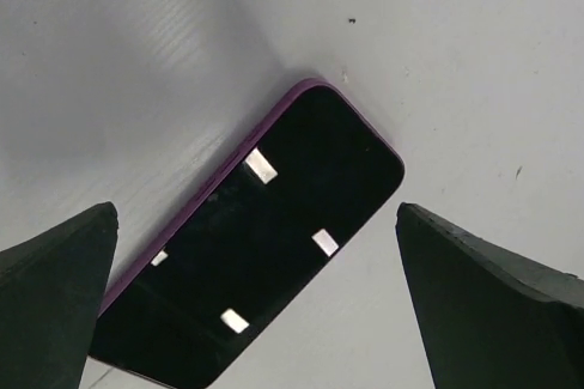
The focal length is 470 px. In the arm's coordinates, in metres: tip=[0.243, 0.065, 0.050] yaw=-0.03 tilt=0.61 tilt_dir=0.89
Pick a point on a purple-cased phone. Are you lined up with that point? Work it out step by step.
Purple-cased phone: at (158, 243)
Going straight down, the gripper lands at: (221, 169)
Offset right in the picture: about -0.025 m
Offset up in the picture: about -0.028 m
Picture right, in the arm's axes = (cos(yaw), sin(yaw)) = (cos(-0.03), sin(-0.03)) = (1.000, -0.030)
Picture up, in the arm's axes = (-sin(yaw), cos(yaw)) = (0.030, 1.000)
Move = offset right * picture right + offset up * picture up = -0.025 * (1.000, -0.030) + (-0.028) * (0.030, 1.000) = (-0.026, -0.027) m
New position = tip + move = (0.243, 0.065) + (-0.026, -0.027) = (0.217, 0.038) m
Distance to move = sqrt((-0.026)^2 + (-0.027)^2) = 0.037 m
Lined up (within 0.02 m)? 0.037 >= 0.02, so no
